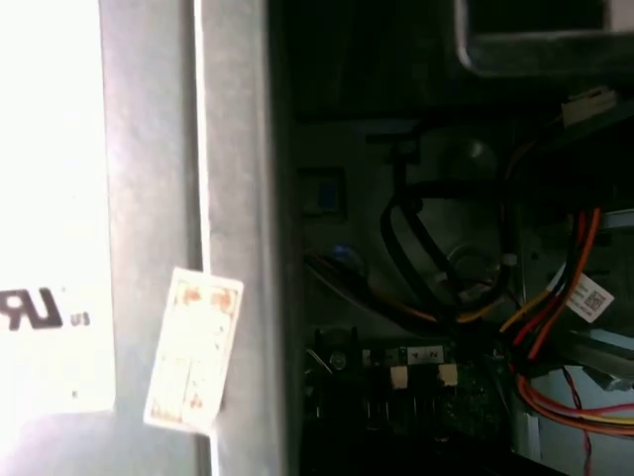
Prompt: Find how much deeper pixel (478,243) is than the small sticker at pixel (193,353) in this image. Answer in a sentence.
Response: It's 15.3 cm farther away.

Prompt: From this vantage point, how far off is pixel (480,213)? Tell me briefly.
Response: About 19.1 cm.

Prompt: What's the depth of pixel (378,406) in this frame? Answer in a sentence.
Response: It's roughly 17.4 cm from the lens.

